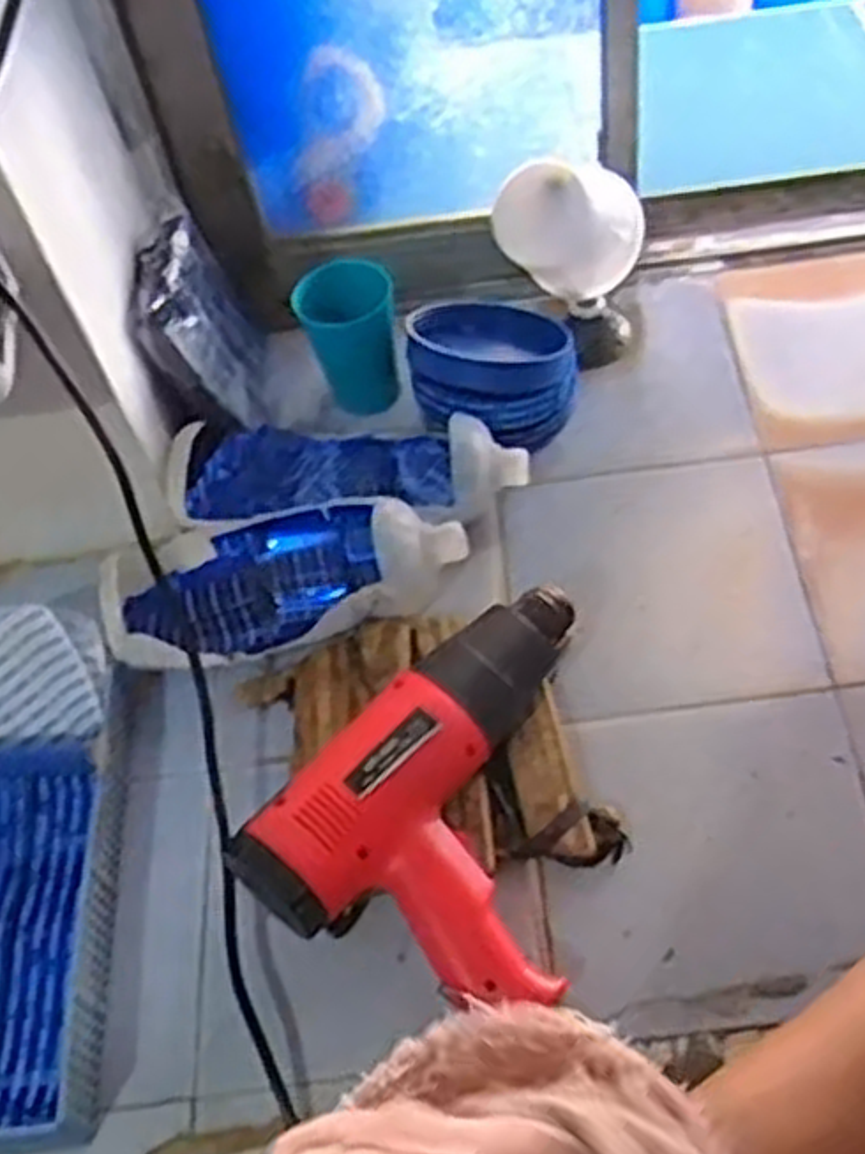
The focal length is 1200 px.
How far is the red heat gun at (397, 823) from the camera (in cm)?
68.7
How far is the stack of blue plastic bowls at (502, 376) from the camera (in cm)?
89.9
